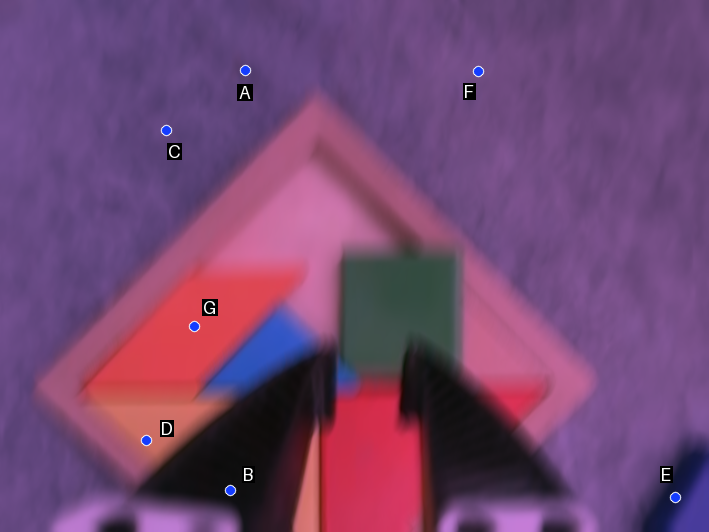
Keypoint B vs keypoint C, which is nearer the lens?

Keypoint B

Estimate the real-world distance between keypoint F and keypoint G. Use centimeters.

11.5cm

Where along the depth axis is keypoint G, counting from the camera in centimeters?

14.7cm

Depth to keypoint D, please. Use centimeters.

14.8cm

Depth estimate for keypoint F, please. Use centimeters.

15.4cm

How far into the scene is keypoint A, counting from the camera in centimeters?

15.1cm

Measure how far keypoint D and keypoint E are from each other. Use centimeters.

16.3cm

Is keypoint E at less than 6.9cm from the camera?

No

